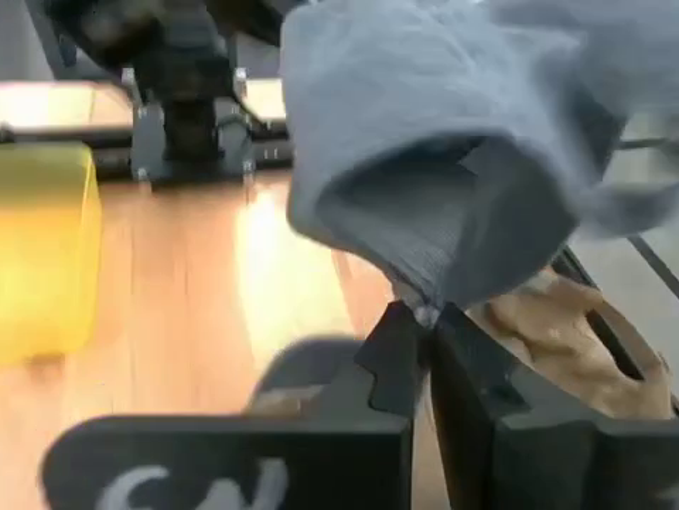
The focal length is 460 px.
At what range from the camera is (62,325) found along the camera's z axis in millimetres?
359

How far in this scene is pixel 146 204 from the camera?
1.619 ft

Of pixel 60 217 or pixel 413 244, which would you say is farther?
pixel 60 217

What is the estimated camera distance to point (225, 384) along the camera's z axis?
37.9 centimetres

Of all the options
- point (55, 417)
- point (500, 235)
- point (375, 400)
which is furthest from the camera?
point (55, 417)

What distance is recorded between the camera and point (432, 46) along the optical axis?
9.8 centimetres

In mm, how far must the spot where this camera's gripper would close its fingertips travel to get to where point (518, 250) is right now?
35

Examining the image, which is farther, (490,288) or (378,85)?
(490,288)

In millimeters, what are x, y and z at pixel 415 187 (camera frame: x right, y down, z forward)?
(18, -16, 106)

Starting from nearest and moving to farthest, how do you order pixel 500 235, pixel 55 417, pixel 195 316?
pixel 500 235
pixel 55 417
pixel 195 316

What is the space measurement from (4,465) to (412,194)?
36.3cm

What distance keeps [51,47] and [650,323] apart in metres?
2.239

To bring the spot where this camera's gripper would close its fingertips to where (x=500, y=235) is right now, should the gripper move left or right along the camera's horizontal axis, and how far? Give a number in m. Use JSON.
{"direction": "right", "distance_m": 0.022}

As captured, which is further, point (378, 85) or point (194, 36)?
point (194, 36)

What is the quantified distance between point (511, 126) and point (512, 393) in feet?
0.181

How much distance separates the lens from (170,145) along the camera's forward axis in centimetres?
50.2

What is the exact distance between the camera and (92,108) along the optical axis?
22.38 inches

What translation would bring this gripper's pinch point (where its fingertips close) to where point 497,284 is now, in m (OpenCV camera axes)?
(0.023, -0.010, 0.011)

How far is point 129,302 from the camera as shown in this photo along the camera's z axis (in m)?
0.417

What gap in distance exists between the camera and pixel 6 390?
358 mm

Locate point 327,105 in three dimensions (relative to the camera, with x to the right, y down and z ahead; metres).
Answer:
(-0.002, -0.033, 0.102)

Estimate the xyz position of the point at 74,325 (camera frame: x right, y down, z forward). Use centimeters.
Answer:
(-20.3, 5.4, 36.7)

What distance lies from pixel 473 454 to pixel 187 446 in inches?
1.89

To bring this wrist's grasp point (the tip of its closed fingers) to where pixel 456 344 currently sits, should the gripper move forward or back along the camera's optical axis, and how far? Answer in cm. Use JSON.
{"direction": "back", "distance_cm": 2.8}

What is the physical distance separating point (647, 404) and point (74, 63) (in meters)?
1.901

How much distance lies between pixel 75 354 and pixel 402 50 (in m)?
0.381

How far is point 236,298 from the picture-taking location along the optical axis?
432 millimetres
